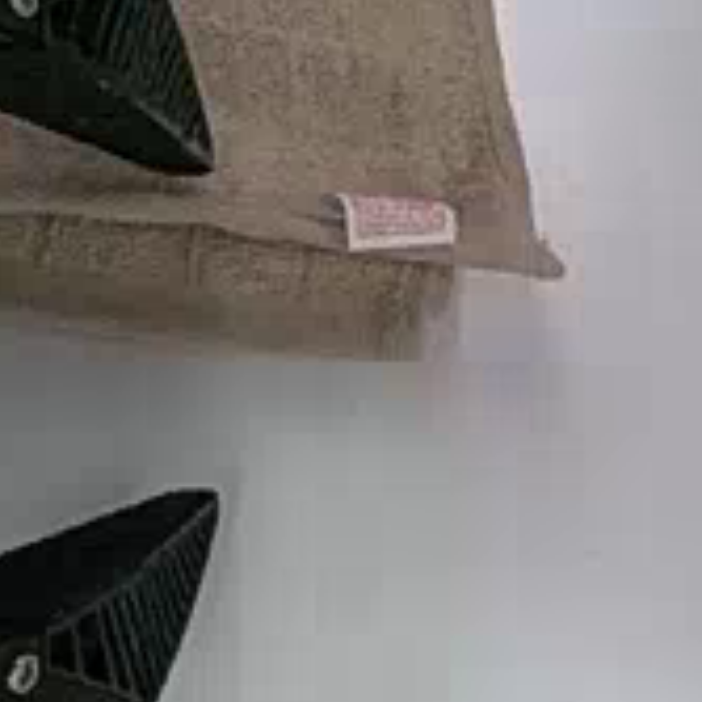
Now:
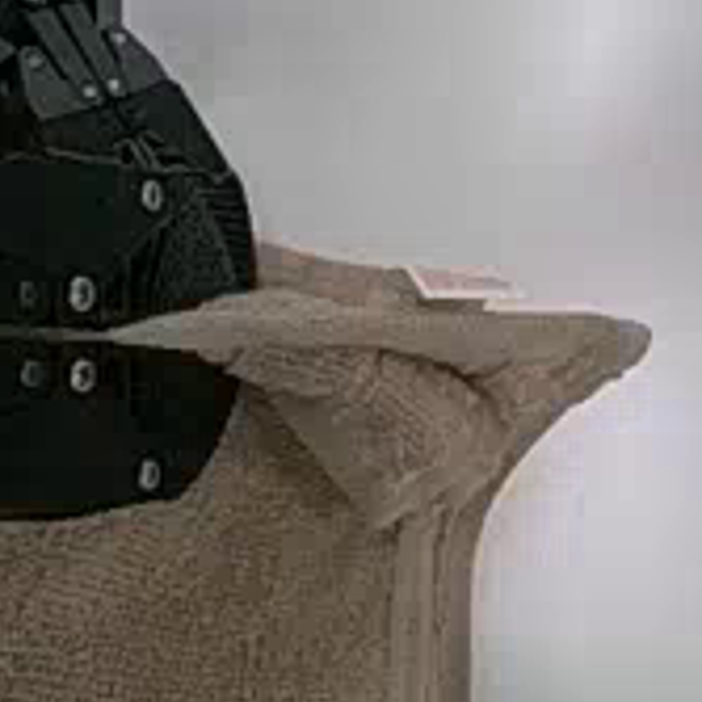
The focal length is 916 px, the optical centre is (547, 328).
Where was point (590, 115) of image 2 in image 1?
out of view
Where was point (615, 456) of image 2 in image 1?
out of view
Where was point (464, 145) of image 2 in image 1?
out of view
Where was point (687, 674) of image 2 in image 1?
out of view
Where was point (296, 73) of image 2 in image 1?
out of view
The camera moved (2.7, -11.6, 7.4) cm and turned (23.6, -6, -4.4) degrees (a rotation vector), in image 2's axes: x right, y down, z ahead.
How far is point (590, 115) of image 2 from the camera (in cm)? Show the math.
Match in image 1: out of view, so can't triangulate
Estimated depth ≈ 48.9 cm
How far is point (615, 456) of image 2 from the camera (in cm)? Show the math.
Match in image 1: out of view, so can't triangulate
Estimated depth ≈ 35.4 cm
